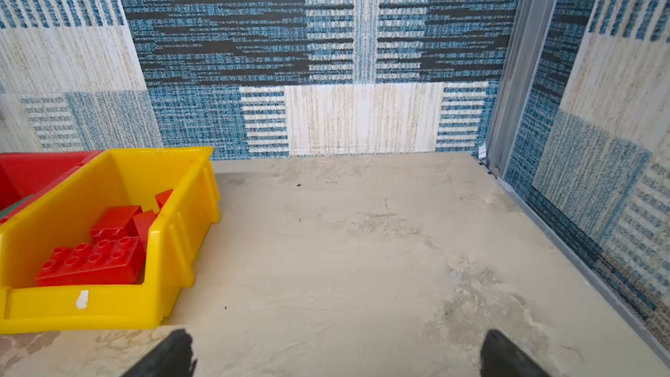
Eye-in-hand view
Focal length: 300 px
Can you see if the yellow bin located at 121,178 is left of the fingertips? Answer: Yes
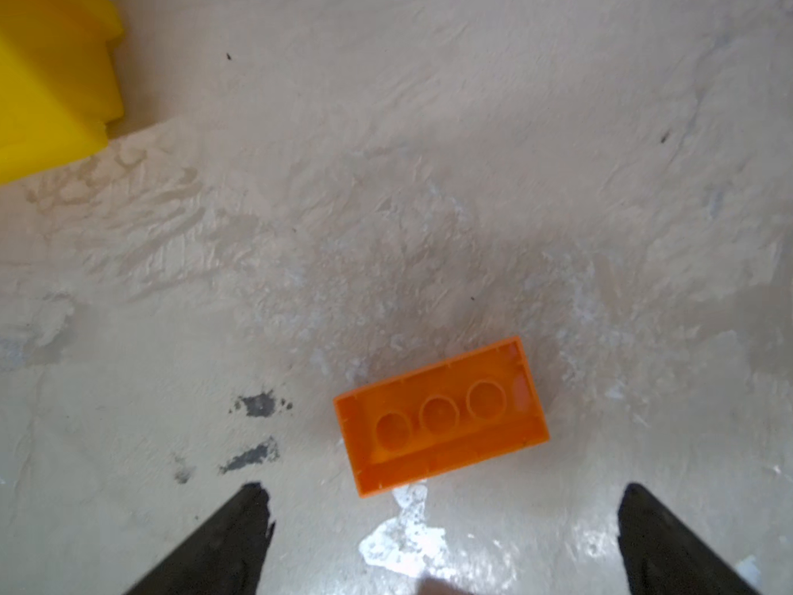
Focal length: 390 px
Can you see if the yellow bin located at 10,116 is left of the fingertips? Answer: Yes
